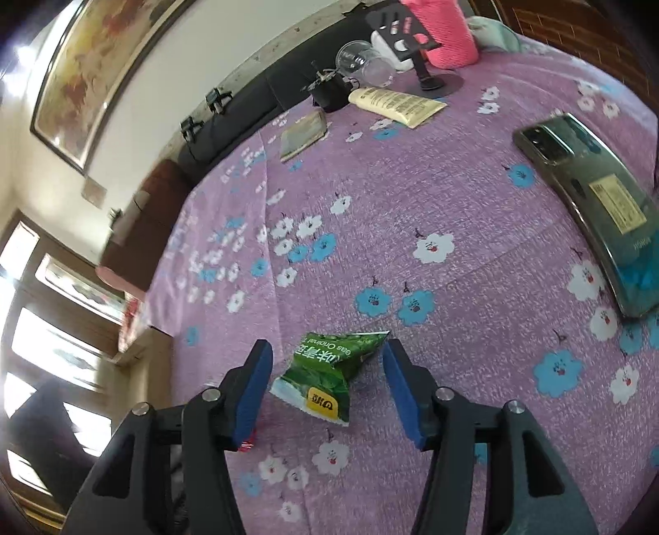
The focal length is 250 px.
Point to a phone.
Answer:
(589,198)

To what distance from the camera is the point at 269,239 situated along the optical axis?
0.840ft

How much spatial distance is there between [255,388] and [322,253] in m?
0.132

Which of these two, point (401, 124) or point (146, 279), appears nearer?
point (401, 124)

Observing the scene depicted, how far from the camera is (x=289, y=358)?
174 mm

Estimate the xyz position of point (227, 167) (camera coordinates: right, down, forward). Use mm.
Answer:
(-233, -258, 514)

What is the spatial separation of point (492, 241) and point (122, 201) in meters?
2.644

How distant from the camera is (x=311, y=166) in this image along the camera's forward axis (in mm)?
281

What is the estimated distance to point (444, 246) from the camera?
0.471 feet

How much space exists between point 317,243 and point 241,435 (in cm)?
16.7

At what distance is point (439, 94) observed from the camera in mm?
212

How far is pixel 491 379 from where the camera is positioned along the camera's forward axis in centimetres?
9.7

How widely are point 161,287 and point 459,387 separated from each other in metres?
0.496

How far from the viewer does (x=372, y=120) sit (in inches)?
10.24

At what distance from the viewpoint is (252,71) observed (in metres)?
1.074

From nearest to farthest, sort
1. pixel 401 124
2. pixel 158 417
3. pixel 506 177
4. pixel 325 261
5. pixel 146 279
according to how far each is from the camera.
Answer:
pixel 158 417 → pixel 506 177 → pixel 325 261 → pixel 401 124 → pixel 146 279

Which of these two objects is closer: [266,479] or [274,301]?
[266,479]

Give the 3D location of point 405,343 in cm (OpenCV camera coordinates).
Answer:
(4.3, 3.6, 13.3)
